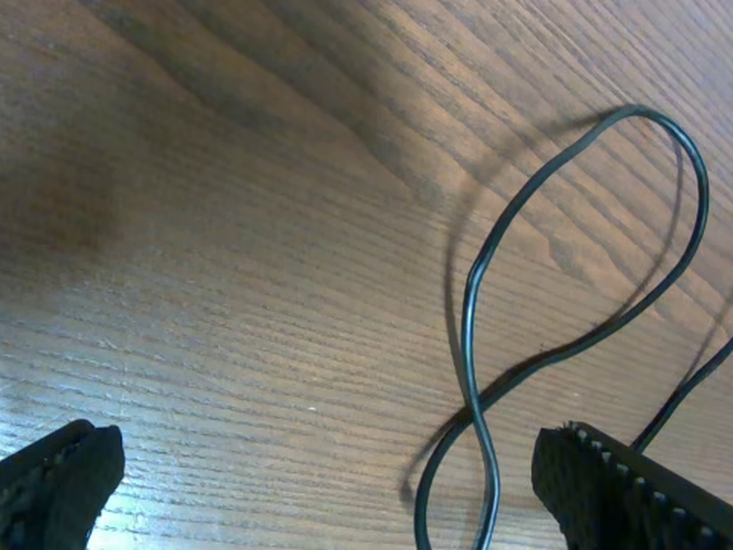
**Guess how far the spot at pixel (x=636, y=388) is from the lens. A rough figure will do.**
approx. 28 centimeters

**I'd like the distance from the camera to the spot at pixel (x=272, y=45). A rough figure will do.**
approx. 15 centimeters

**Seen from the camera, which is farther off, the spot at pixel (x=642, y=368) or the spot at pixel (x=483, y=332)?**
the spot at pixel (x=642, y=368)

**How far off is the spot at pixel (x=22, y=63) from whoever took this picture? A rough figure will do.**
approx. 12 centimeters

